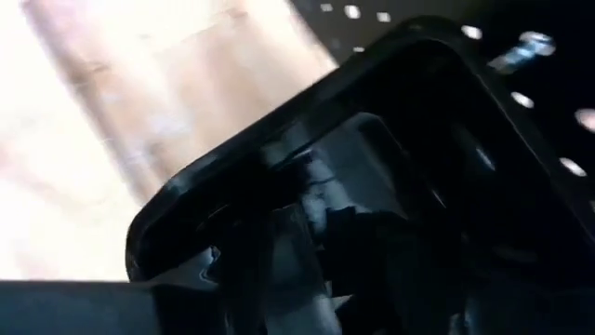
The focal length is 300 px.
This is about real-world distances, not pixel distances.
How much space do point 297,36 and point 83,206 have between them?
143 millimetres

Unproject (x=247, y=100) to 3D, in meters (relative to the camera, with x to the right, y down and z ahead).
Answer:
(-0.028, -0.037, 0.163)

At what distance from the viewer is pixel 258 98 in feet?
0.54

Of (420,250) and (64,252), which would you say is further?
(64,252)

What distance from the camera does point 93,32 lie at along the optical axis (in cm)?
15.3

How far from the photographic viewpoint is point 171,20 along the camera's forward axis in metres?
0.16

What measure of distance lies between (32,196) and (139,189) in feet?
0.16

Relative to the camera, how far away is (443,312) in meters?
0.07

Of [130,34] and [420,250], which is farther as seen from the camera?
[130,34]

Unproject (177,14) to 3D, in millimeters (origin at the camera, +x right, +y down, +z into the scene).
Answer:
(-66, -83, 160)

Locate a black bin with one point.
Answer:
(390, 186)

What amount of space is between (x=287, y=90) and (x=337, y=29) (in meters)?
0.05

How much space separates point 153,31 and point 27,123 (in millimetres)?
76

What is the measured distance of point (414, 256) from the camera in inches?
3.10

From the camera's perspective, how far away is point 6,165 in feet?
0.46

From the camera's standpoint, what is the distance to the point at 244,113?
0.16 m

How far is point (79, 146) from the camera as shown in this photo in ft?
0.48

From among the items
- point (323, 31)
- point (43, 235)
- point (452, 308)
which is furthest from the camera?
point (323, 31)
